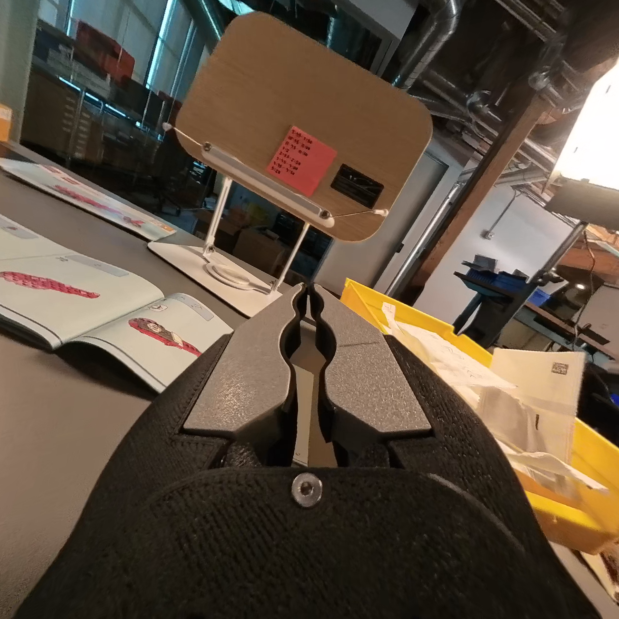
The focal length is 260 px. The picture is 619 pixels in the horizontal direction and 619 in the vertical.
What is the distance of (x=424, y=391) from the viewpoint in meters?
0.07

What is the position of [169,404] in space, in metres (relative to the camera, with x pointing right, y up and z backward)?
(-0.038, -0.026, -0.071)

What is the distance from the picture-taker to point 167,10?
13.188 ft

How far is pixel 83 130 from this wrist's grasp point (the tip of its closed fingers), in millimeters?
4216

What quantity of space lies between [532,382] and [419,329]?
0.12 metres

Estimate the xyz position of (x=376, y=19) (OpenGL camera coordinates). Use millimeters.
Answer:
(543, 2352, -2106)

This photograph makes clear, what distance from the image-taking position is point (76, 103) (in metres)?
2.65

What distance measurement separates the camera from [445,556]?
0.04 m

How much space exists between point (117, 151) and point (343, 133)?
4430 mm

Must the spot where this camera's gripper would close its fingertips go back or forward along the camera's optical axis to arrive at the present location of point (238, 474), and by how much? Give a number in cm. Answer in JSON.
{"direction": "back", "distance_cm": 10.1}

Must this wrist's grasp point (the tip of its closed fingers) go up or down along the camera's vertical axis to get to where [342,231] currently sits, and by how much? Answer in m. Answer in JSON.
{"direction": "up", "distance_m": 0.101}

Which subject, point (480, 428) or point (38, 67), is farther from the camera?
point (38, 67)

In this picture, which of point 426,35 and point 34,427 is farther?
point 426,35

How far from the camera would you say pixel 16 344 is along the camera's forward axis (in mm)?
161

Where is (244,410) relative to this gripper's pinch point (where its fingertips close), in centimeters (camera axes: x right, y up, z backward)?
(-1.7, -4.1, 8.4)

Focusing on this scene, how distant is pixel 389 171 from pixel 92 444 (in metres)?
0.43

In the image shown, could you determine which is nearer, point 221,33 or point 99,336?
point 99,336

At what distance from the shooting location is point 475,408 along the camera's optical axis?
24.2 centimetres

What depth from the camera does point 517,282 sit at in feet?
5.95

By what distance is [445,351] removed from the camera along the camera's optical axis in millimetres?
283

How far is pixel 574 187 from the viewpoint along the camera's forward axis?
607mm

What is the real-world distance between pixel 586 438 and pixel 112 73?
15.329 feet

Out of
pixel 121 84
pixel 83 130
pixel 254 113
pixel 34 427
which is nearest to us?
pixel 34 427

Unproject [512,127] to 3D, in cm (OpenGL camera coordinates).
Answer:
(185.3, 166.7, -237.5)

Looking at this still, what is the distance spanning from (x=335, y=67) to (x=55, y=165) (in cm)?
55.6

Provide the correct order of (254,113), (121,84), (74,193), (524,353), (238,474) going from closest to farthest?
(238,474) → (524,353) → (254,113) → (74,193) → (121,84)

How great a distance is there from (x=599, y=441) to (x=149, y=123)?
5.30 metres
